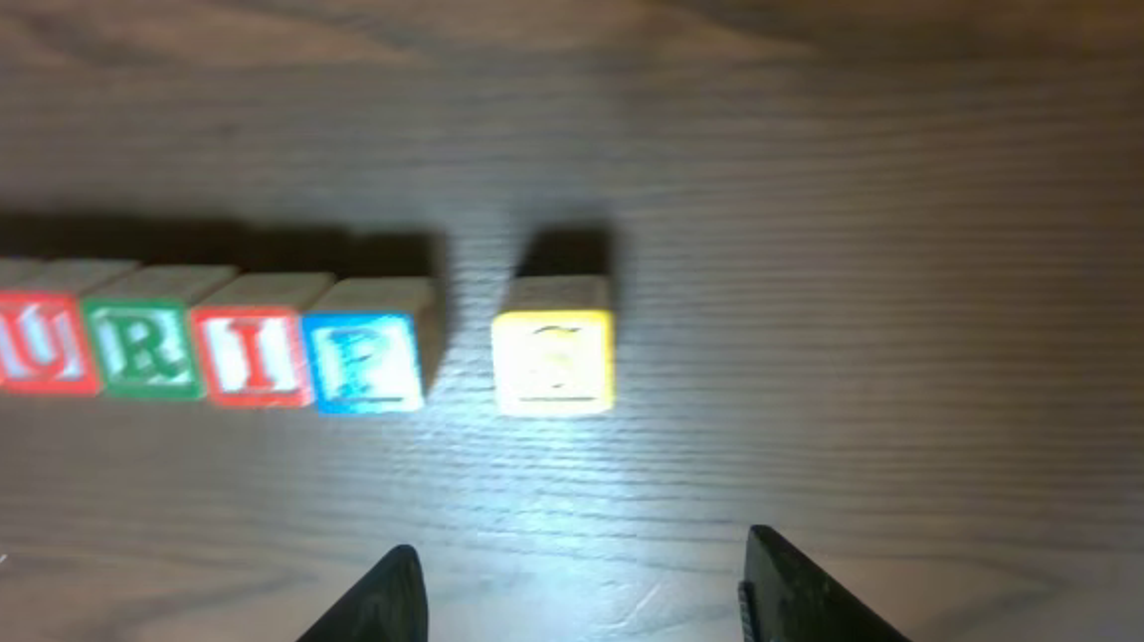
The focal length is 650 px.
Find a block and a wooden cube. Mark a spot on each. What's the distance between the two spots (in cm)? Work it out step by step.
Block: at (554, 324), depth ≈ 16.8 cm
Wooden cube: at (138, 309), depth ≈ 17.1 cm
Difference across the image ≈ 11.1 cm
Depth difference = 17.1 - 16.8 = 0.3 cm
Straight-line distance = √(difference across the image² + depth difference²) = √(11.1² + 0.3²) = 11.1 cm
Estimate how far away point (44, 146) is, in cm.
18.4
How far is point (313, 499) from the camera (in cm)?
23.2
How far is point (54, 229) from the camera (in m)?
0.195
